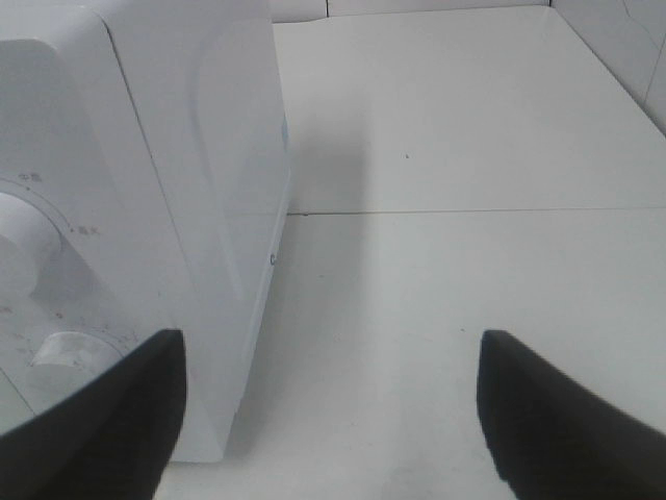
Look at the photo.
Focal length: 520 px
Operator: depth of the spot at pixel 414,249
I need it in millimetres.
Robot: 454
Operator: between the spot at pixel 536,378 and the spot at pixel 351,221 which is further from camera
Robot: spot at pixel 351,221
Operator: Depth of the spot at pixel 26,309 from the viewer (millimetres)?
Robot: 220
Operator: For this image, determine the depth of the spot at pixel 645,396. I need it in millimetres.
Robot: 333
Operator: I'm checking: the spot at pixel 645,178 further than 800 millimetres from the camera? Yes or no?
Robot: No
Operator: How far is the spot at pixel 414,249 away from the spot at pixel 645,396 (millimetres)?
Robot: 197
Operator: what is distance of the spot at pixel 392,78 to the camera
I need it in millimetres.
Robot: 746
